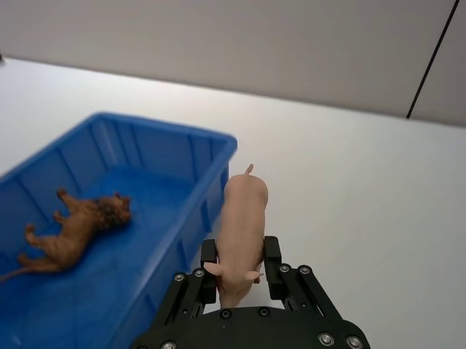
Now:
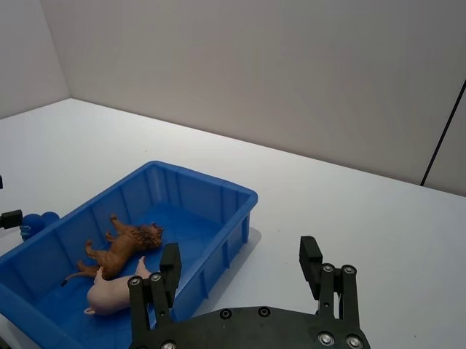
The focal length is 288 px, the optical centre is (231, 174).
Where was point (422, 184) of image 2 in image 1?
[408, 116]
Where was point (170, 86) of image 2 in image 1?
[112, 28]
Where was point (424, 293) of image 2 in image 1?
[431, 230]
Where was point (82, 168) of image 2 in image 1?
[12, 135]
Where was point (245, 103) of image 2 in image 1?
[206, 40]
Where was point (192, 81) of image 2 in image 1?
[138, 17]
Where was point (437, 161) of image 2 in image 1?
[425, 88]
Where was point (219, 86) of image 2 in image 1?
[172, 21]
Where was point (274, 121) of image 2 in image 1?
[241, 60]
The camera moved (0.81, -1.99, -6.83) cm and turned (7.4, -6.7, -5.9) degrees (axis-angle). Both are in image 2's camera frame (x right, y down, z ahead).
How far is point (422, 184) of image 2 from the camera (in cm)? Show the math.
Same point in image 1: (408, 116)
Lens distortion: small
With the camera's turn undone = (408, 116) rotated by (-7.4, 6.7, 5.9) degrees = (459, 172)
Shift in x = 459 − 422 = 37 px
Pixels from centre = 459 − 231 = 228 px
Depth = (focal length × move right − pixels from centre × move ahead) / shift = (288 × 0.81 − 228 × (-6.83)) / 37 = (233.28 − (-1557.24)) / 37 = 1790.52 / 37 = 48.4 cm
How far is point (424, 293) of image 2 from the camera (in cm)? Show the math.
Same point in image 1: (431, 230)
Lens distortion: small
With the camera's turn undone = (431, 230) rotated by (-7.4, 6.7, 5.9) degrees = (486, 303)
Shift in x = 486 − 424 = 62 px
Pixels from centre = 486 − 231 = 255 px
Depth = (focal length × move right − pixels from centre × move ahead) / shift = (288 × 0.81 − 255 × (-6.83)) / 62 = (233.28 − (-1741.65)) / 62 = 1974.93 / 62 = 31.9 cm
